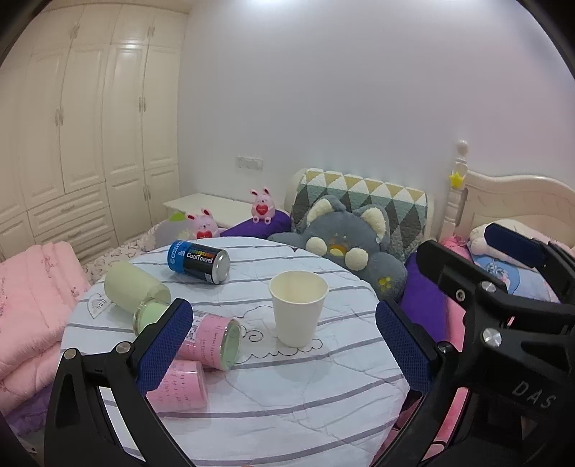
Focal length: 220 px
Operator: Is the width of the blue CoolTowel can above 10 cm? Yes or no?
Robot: no
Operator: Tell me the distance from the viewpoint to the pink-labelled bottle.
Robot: 21.0 cm
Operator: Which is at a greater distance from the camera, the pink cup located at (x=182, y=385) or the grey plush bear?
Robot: the grey plush bear
